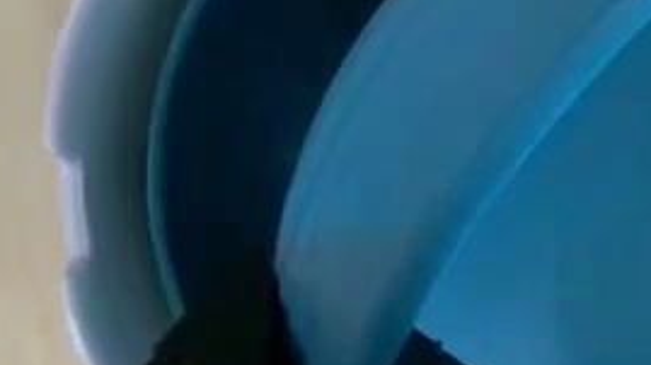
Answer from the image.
> Estimate the distance between the camera and the dark blue bowl near x=267, y=83. [m] Number only.
0.155
> Estimate the distance between the camera and the white bowl near x=112, y=131. [m] Number only.
0.145
> Estimate the distance between the camera and point x=623, y=286. [m] Number only.
0.146
> Estimate the distance between the camera and point x=550, y=30. [m] Number only.
0.076
> Estimate the distance between the camera and point x=415, y=138. [m] Number only.
0.084
